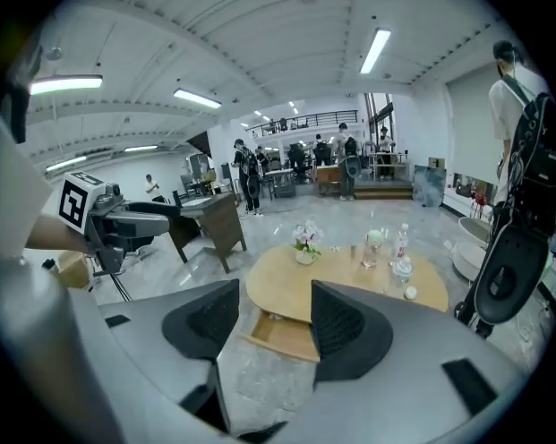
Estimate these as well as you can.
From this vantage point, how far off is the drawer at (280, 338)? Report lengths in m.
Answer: 0.470 meters, roughly.
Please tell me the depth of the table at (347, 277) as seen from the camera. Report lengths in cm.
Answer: Roughly 58.5 centimeters.
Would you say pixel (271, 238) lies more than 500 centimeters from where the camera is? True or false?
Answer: False.
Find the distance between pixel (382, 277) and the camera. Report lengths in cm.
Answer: Somewhere near 53.3 centimeters.
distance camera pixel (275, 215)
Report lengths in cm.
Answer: Maybe 275.4 centimeters.
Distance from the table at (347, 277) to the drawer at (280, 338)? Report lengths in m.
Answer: Roughly 0.406 meters.
